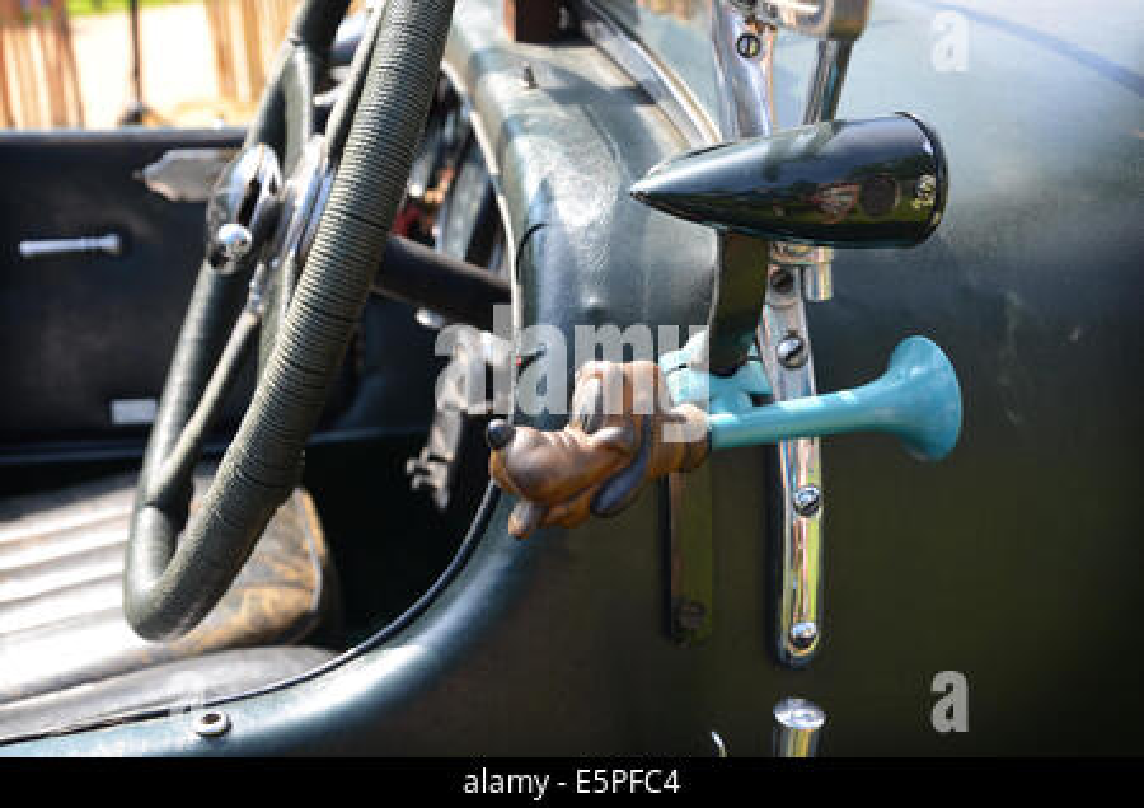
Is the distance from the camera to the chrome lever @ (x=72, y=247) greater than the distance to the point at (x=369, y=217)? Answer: Yes.
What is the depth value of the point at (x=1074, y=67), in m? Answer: Roughly 1.232 m from the viewpoint.
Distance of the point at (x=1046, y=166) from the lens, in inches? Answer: Around 45.7 in.
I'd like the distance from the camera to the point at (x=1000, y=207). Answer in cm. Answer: Somewhere near 114.0 cm.
